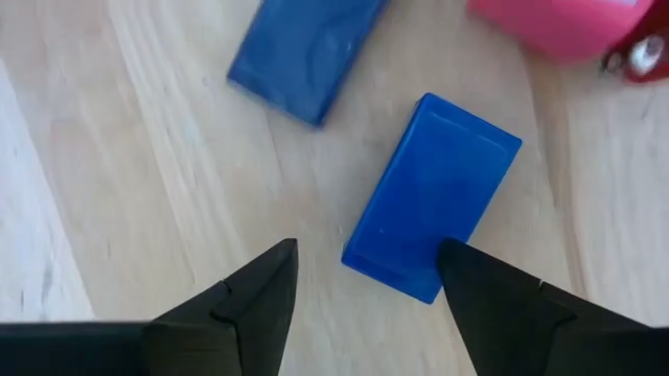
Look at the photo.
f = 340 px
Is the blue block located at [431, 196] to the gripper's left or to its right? Right
